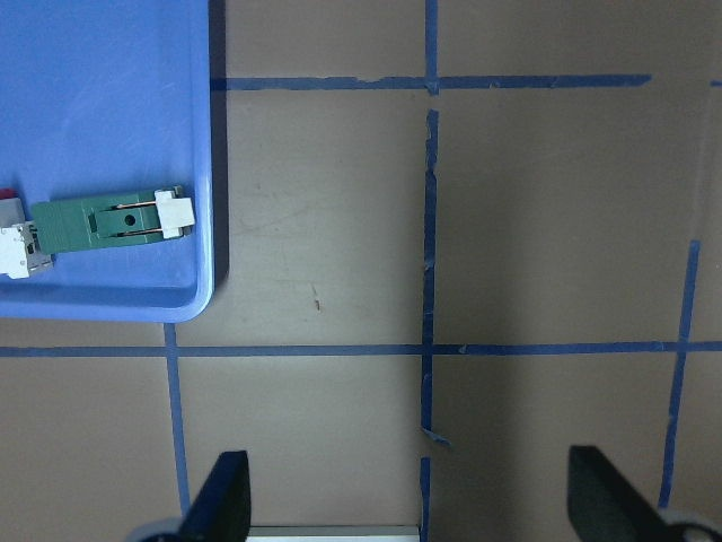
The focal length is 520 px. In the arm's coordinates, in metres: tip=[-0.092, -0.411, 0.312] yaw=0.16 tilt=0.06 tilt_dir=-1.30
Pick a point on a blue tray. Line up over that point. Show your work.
Blue tray: at (106, 93)
Spot straight below the gripper: (377, 275)
Gap right in the picture ≈ -0.226 m
Gap up in the picture ≈ 0.162 m
Picture right, in the arm's axes = (cos(yaw), sin(yaw)) = (cos(0.16), sin(0.16)) = (0.987, 0.159)
Picture up, in the arm's axes = (-sin(yaw), cos(yaw)) = (-0.159, 0.987)
Move = gap right · picture right + gap up · picture up = -0.226 · (0.987, 0.159) + 0.162 · (-0.159, 0.987) = (-0.249, 0.124) m
Goal = tip + move = (-0.092, -0.411) + (-0.249, 0.124) = (-0.341, -0.287) m
Length of the move = √((-0.249)² + 0.124²) = 0.278 m
Lined up already (within 0.02 m)? 0.278 ≥ 0.02, so no
